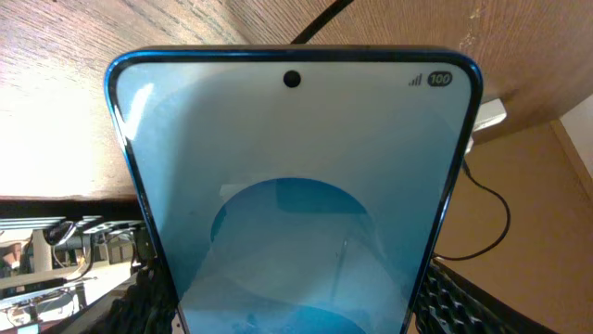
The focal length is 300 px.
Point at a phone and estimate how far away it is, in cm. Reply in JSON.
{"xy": [295, 142], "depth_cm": 6.8}
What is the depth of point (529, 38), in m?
0.279
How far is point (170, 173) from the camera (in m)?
0.072
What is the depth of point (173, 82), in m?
0.061
